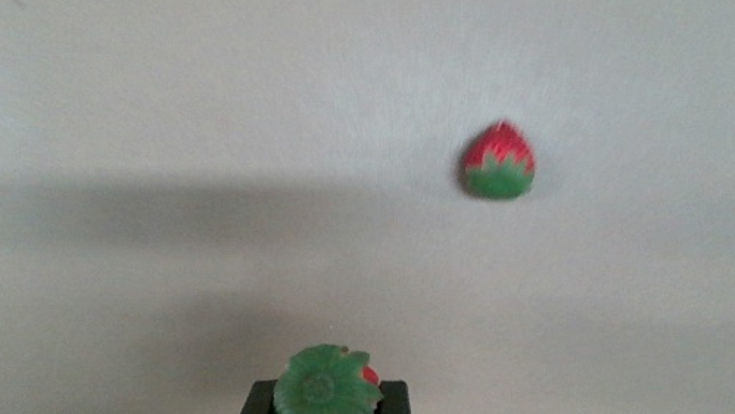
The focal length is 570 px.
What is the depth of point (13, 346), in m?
0.271
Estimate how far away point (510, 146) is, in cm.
24.7
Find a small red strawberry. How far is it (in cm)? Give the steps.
Pixel: (326, 397)
Opposite edges: (275, 409), (375, 413)
Size in the image = √((375 − 275)² + (413 − 409)²) = 100 px
Physical size ≈ 2.4 cm
Distance from the camera = focal length × physical size / size in the image = 570 × 2.4 / 100 = 13.7 cm
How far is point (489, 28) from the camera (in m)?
0.264
